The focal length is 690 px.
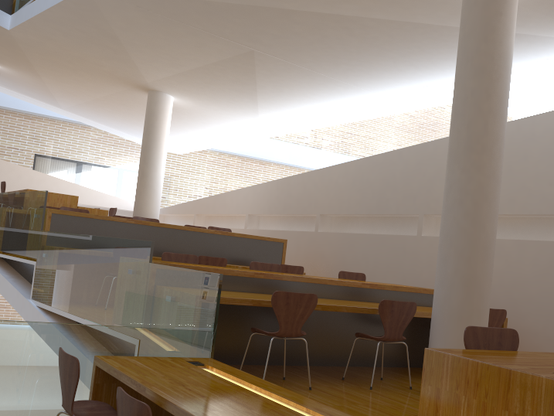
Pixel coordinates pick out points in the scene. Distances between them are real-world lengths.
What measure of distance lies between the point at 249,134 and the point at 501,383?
34.1 ft

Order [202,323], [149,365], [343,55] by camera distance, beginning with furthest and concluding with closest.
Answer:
[343,55] > [202,323] > [149,365]

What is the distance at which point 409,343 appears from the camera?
6.68m

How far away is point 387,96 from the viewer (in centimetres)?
915

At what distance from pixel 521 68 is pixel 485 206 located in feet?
9.42

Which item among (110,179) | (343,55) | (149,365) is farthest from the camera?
(110,179)

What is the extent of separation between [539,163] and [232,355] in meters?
3.65

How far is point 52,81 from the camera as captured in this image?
1248 cm

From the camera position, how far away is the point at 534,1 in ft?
18.6

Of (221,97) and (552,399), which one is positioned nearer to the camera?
(552,399)

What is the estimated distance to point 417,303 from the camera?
681 cm

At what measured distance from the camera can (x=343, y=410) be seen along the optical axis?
14.3 feet

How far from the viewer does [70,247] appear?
269 inches

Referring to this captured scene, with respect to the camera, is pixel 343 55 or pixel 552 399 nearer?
pixel 552 399

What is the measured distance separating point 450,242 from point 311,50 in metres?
3.59

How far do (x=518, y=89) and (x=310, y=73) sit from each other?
261 centimetres

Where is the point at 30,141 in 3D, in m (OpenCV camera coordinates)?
(-5.21, -1.41, 14.61)

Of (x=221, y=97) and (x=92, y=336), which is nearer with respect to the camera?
(x=92, y=336)

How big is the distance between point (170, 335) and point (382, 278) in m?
4.83

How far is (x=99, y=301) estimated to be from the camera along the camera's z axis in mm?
6063

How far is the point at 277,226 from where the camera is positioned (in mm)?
11488

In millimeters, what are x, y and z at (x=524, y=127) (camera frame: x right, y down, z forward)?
(2573, -832, 7096)

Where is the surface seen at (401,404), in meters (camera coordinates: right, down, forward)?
(0.87, 1.37, 4.76)
